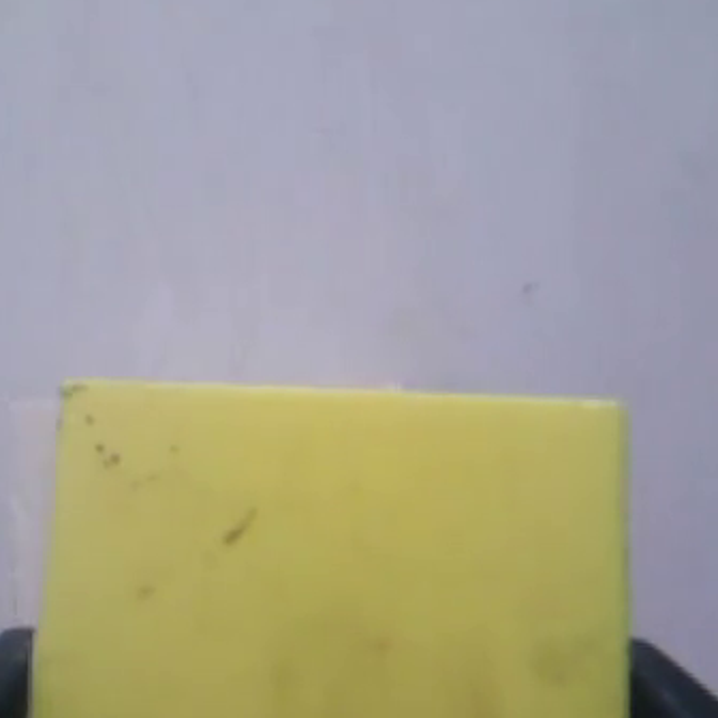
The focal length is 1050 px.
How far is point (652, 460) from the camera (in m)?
0.27
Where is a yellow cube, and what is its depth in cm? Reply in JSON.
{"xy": [330, 695], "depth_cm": 10.4}
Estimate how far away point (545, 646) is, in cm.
10.4
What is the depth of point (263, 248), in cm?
28.5
